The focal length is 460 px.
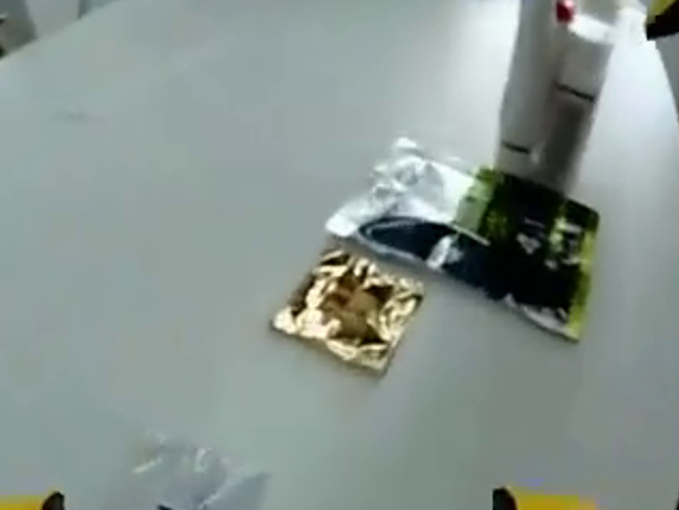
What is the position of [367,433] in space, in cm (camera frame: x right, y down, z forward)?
(1.4, 7.8, 18.9)

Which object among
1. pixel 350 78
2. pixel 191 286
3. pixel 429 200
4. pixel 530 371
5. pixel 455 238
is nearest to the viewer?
pixel 530 371

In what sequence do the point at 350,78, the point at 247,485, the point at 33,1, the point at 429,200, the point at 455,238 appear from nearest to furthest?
the point at 247,485 < the point at 455,238 < the point at 429,200 < the point at 350,78 < the point at 33,1

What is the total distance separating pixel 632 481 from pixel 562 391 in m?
0.061

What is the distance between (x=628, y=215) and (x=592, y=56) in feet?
0.410

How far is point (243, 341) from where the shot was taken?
223 mm

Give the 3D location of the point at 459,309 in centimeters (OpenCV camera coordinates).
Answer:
(6.5, 2.8, 23.7)

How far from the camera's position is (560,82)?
25.3 centimetres

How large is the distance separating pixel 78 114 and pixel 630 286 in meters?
0.537

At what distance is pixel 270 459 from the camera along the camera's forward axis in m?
0.180

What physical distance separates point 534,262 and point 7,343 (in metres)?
0.324

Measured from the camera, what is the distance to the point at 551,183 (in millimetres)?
302

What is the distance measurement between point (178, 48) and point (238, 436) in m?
0.541

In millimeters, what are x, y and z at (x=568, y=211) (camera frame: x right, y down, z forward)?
(161, -33, 289)

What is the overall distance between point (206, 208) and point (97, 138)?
184 mm

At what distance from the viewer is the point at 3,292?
24.6cm

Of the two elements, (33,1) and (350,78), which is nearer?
(350,78)

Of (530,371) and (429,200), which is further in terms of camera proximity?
(429,200)

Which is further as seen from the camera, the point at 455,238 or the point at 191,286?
the point at 455,238

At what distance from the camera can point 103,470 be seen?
170 mm

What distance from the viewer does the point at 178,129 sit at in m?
0.379

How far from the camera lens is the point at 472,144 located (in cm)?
34.9

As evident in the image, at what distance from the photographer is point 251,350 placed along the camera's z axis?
0.720 ft
